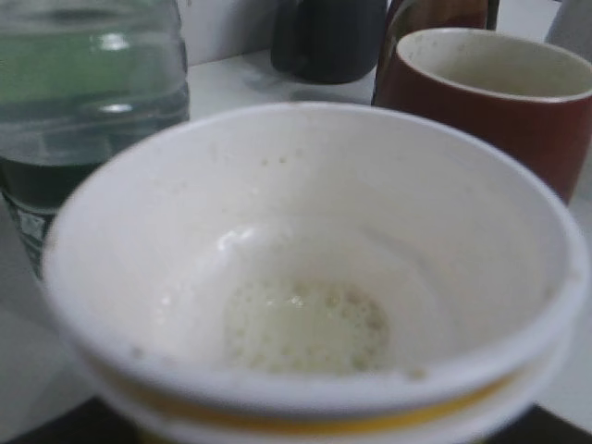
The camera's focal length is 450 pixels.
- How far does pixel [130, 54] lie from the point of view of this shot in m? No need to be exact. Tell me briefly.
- 0.12m from the camera.
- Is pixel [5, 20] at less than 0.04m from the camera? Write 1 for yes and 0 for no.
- 0
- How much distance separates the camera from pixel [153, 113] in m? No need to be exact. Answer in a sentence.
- It's about 0.12m away.
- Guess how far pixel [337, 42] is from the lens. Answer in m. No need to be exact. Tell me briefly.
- 0.34m.
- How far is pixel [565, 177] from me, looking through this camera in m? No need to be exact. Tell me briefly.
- Somewhere near 0.17m.
